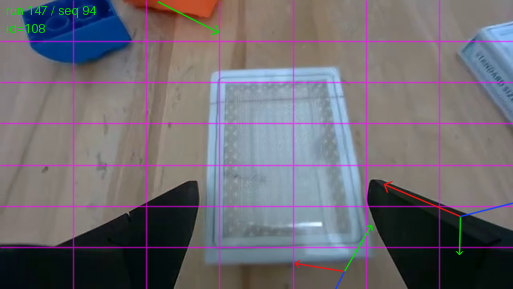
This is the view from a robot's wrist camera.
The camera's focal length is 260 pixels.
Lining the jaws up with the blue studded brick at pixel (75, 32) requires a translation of 111 millimetres to the left and 65 millimetres up.
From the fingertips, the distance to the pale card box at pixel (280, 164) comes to 11 millimetres.
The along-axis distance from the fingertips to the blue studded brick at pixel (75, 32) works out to 58 millimetres.
